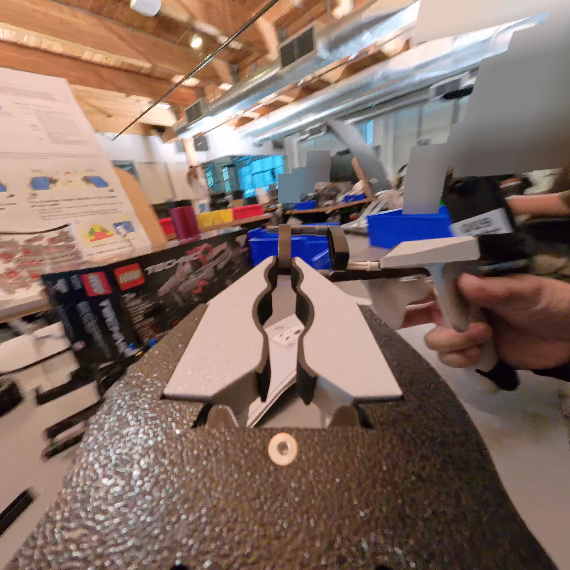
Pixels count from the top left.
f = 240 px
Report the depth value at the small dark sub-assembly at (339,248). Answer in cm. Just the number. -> 14
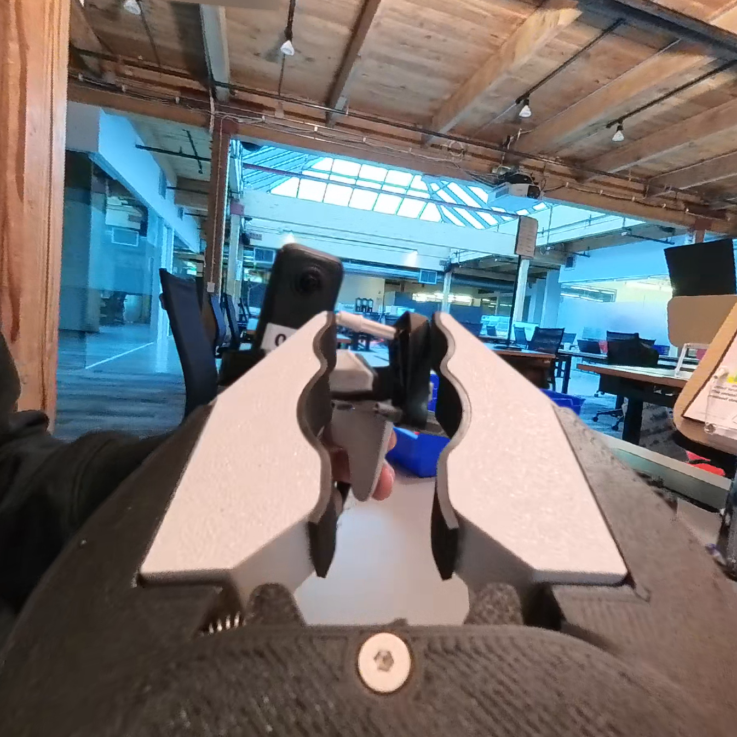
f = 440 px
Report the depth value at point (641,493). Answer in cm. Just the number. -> 7
